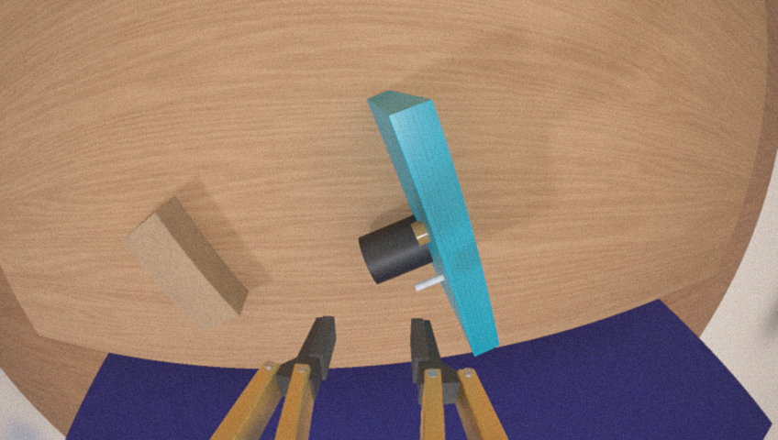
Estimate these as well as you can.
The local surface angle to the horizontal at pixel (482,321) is 0°.
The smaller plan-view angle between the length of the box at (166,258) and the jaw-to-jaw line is 65°.
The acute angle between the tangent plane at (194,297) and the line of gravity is 90°.
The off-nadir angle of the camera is 27°.
